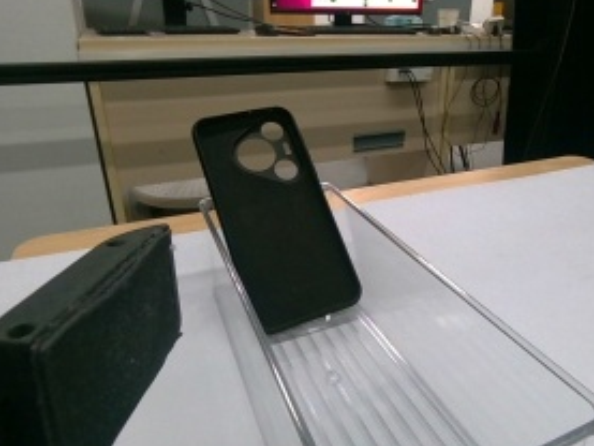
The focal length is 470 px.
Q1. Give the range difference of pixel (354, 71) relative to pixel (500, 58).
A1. about 0.8 feet

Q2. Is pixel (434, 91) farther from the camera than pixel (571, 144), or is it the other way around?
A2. pixel (434, 91)

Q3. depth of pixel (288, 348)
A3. about 1.0 feet

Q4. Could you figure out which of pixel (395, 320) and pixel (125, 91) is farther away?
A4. pixel (125, 91)

